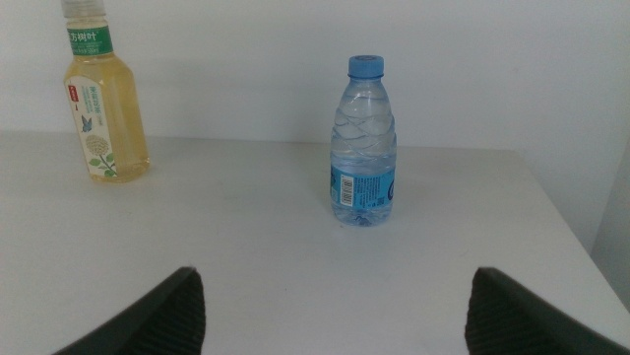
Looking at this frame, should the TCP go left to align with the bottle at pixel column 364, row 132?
no
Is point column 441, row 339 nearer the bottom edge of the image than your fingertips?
yes
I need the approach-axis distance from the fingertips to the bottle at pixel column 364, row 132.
~296mm
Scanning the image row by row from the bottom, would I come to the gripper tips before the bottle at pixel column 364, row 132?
yes
